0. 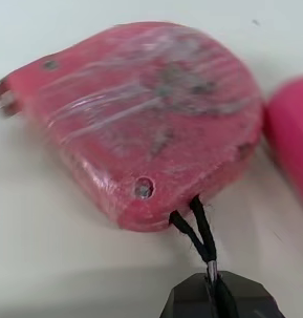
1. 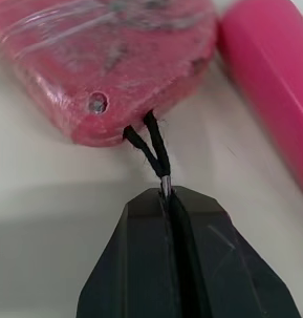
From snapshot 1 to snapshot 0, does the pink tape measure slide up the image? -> no
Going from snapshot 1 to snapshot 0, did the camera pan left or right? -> left
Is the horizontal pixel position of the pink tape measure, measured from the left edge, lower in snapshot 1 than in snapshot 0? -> yes
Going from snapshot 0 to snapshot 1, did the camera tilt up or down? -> down
